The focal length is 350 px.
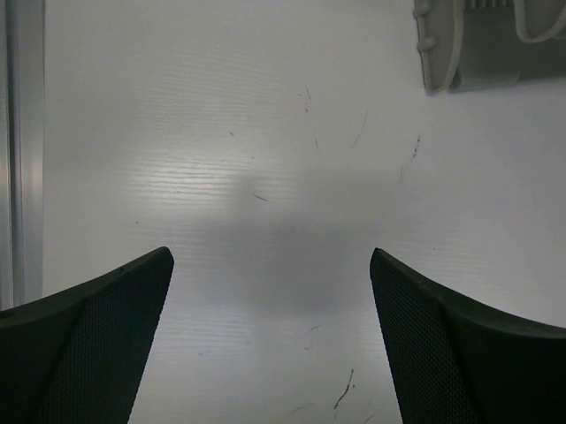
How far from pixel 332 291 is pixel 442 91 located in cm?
20.7

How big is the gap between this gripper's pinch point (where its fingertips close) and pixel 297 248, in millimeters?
159

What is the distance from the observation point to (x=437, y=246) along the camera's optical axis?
32.1 cm

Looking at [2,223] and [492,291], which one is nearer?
[2,223]

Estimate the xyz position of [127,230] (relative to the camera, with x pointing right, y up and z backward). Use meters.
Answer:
(-0.130, -0.013, -0.290)

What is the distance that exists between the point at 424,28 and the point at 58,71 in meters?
0.307

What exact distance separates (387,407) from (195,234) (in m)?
0.242

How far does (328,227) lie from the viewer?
309 mm

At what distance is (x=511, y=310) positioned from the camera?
33.4cm

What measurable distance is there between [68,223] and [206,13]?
20.8cm

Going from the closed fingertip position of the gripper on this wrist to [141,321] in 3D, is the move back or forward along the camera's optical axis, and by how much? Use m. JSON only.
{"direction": "back", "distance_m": 0.031}

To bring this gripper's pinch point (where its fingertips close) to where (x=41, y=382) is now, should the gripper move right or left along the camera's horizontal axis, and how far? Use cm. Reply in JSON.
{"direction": "left", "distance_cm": 4.4}

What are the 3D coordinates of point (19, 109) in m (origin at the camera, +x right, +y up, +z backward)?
(-0.221, 0.089, -0.287)

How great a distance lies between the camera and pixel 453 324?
0.073m

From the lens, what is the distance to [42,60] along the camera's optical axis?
28.1cm

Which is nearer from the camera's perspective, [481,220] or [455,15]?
[455,15]

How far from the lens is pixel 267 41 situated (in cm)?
29.3

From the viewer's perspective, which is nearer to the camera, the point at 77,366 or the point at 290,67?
the point at 77,366

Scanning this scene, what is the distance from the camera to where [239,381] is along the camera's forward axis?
30.8 centimetres

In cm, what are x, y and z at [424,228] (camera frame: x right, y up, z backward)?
(13.0, -1.2, -31.8)

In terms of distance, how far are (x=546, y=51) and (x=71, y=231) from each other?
44.4cm

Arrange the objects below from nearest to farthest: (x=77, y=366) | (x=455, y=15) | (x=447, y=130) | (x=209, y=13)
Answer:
(x=77, y=366)
(x=455, y=15)
(x=209, y=13)
(x=447, y=130)

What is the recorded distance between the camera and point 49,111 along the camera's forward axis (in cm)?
27.7

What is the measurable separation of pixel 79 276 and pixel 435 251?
0.314 m

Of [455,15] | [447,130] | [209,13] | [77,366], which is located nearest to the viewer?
[77,366]

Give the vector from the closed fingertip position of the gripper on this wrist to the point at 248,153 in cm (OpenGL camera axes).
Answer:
(-2.3, 7.0, -14.8)

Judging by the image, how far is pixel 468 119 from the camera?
0.317m
